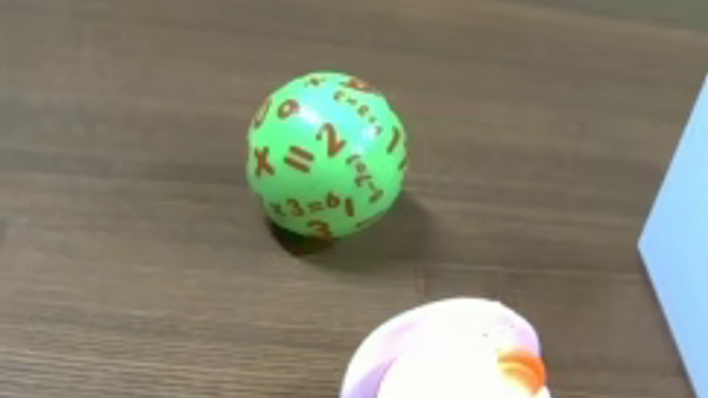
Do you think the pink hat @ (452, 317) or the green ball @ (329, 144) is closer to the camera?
the pink hat

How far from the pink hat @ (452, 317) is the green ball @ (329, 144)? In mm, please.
88mm

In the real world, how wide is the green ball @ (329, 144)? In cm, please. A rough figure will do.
6cm

